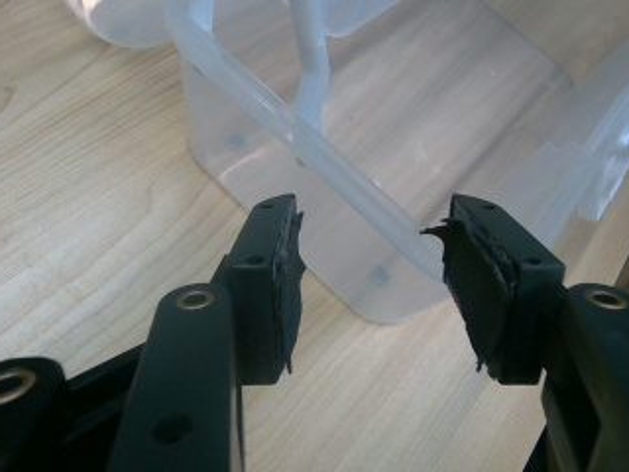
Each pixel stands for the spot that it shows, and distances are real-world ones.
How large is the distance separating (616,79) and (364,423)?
250 mm

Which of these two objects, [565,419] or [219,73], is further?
[219,73]

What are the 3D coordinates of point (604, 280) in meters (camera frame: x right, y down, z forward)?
(0.205, 0.031, 0.287)

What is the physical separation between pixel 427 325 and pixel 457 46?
23.8cm

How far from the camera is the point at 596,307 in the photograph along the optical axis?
2.65 inches

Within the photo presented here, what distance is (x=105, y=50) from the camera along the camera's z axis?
0.902ft

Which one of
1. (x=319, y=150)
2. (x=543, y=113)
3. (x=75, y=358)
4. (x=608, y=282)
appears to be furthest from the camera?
(x=543, y=113)

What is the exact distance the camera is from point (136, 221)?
0.237 metres

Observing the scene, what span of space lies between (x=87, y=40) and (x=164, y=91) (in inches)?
2.29

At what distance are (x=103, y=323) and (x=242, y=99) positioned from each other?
0.428ft

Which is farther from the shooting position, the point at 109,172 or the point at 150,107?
the point at 150,107

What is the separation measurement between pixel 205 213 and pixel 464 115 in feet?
0.676

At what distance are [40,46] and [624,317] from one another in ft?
1.051

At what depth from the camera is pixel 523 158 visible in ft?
1.028

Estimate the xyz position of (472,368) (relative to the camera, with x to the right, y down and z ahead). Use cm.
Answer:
(9.2, 7.7, 24.2)

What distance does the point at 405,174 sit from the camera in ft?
0.935

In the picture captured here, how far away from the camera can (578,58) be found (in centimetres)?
37.9

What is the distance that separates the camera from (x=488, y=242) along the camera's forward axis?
0.089 metres

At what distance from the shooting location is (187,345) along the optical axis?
0.215ft

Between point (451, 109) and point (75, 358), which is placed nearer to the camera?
point (75, 358)

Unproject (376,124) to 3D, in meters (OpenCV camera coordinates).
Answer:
(0.044, -0.077, 0.296)

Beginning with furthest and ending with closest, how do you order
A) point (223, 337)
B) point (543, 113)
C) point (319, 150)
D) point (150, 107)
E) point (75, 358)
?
1. point (543, 113)
2. point (150, 107)
3. point (75, 358)
4. point (319, 150)
5. point (223, 337)

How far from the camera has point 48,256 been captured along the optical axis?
8.69 inches
